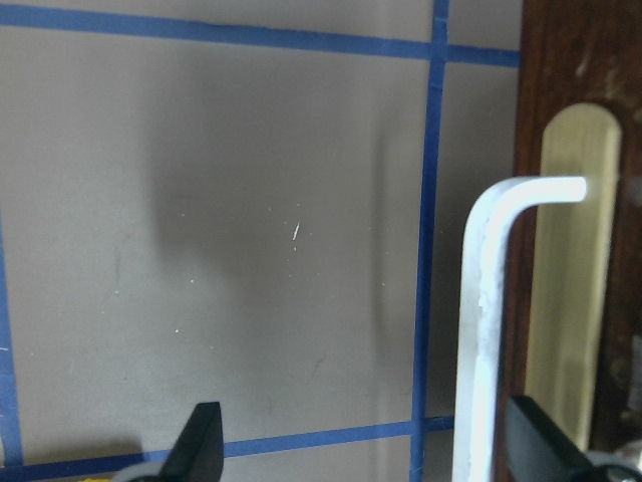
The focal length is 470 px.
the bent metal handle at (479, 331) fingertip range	2 in
